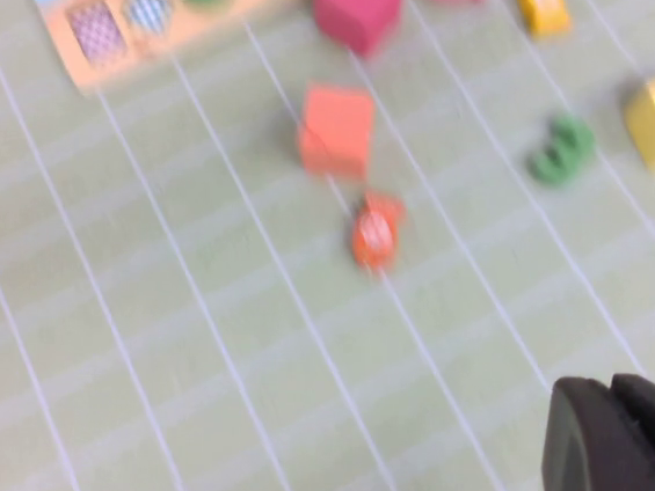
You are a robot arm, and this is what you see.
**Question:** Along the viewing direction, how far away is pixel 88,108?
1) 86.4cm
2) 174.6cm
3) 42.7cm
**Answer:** 3)

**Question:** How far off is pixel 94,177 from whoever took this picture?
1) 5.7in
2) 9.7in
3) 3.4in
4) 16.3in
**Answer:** 4)

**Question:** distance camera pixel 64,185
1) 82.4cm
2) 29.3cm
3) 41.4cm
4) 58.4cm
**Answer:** 3)

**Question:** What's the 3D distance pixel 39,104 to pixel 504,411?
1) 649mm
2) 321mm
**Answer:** 2)

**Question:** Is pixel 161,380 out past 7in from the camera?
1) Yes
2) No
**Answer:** 1)

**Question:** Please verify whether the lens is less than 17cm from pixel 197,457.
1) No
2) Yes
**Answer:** 1)

